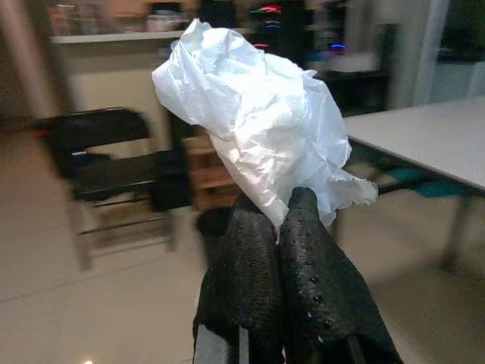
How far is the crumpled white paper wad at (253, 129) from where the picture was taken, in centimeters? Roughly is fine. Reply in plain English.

The camera sees the crumpled white paper wad at (253, 129) at a depth of 9 cm.

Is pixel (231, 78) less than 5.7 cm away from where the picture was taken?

no

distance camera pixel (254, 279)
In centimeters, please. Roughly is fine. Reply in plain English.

Relative to the camera, pixel (254, 279) sits at a depth of 6 cm.

